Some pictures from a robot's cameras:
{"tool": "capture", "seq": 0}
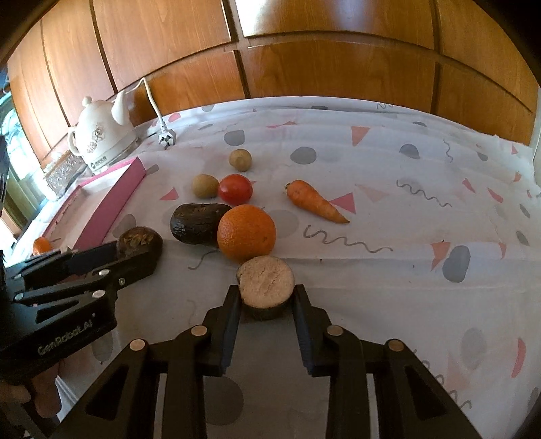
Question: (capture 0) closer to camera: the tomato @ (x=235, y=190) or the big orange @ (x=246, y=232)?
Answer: The big orange

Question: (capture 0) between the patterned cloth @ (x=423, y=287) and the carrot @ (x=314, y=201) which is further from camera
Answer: The carrot

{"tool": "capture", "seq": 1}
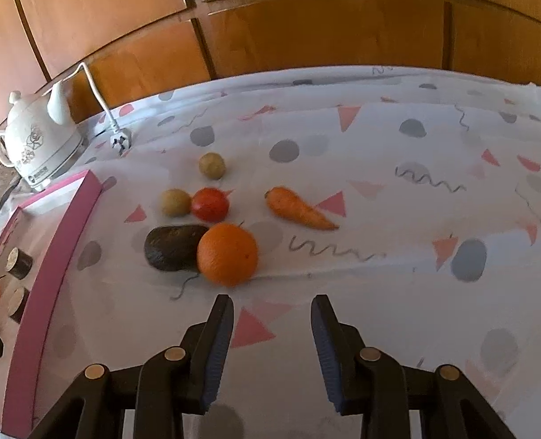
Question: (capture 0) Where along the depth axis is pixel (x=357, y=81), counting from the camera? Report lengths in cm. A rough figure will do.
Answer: Approximately 28 centimetres

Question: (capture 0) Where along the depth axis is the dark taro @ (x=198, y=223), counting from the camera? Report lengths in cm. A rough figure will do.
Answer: Approximately 14 centimetres

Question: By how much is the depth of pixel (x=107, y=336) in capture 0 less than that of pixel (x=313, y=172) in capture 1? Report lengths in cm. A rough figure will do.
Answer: 13 centimetres

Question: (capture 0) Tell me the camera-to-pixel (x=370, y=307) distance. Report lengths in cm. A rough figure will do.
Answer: Approximately 11 centimetres

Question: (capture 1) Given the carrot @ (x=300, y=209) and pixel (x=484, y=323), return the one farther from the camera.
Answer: The carrot @ (x=300, y=209)

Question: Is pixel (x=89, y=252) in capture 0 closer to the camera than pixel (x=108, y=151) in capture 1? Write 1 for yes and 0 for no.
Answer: 1

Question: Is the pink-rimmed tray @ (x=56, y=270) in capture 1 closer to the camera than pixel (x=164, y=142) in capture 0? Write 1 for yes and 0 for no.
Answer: 1

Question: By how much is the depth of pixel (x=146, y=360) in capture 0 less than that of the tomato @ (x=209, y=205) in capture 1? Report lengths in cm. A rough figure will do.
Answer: 15 centimetres

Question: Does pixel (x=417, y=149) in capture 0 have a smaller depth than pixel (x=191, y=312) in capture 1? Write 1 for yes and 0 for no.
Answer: 0

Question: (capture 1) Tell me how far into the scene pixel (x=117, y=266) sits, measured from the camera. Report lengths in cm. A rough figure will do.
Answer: Approximately 20 centimetres

